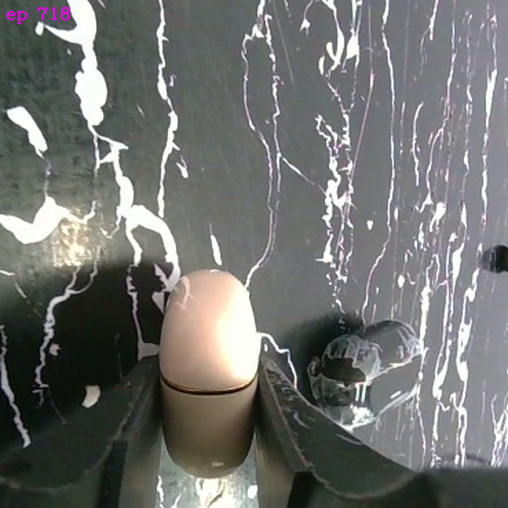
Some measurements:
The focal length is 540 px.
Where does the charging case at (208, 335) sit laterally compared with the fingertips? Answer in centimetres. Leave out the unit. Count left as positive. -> -0.1
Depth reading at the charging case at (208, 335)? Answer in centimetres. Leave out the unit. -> 11.4
